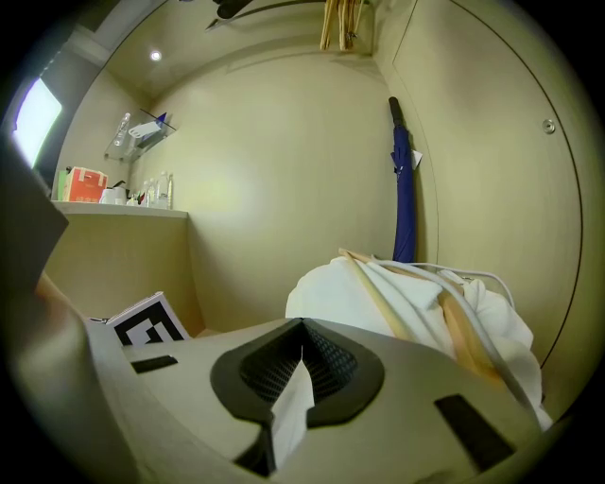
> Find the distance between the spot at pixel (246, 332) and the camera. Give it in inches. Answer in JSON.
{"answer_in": 3}
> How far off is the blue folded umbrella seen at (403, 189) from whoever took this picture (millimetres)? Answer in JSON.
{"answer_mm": 357}
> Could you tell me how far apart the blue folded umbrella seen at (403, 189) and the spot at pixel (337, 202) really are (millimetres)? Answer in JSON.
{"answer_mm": 204}
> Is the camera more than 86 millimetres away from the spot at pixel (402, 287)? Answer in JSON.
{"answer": true}
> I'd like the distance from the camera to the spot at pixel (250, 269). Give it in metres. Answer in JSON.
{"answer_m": 0.50}
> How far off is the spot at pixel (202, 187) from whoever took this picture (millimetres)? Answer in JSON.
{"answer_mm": 500}
